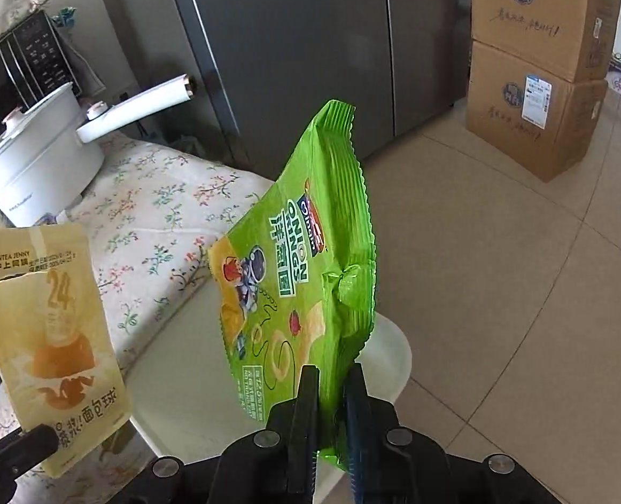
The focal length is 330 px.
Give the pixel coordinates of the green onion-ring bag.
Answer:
(299, 278)

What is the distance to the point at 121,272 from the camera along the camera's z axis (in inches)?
12.04

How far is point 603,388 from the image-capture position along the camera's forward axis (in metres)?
0.373

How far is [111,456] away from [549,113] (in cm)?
103.4

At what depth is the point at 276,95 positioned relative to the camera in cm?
51.9

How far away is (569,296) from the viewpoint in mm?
501

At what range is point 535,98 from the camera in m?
0.606

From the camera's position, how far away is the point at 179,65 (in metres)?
0.511

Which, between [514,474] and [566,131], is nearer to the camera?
[514,474]

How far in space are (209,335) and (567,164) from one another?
0.980m

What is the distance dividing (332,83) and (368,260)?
58.6cm

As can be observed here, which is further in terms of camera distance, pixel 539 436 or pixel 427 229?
pixel 427 229

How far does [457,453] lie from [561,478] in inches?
7.83

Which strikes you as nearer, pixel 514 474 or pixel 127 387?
pixel 514 474

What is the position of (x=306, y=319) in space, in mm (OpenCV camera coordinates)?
(-2, 26, 126)

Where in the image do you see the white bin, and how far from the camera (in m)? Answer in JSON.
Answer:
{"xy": [382, 364], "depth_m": 0.262}

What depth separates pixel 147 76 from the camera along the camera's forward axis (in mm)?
701

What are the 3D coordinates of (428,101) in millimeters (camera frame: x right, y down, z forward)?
(328, -442, 834)

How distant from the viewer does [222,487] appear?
5.6cm
